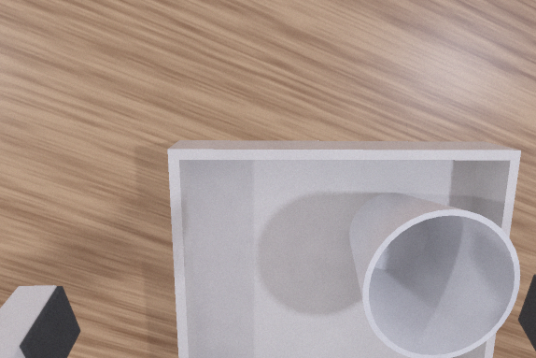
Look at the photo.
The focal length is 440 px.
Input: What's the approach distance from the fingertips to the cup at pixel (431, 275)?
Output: 13.7 cm
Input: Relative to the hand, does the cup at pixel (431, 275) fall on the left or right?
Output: Right
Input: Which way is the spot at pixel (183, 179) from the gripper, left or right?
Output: Left
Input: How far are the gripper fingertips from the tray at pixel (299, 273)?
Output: 20.0 cm
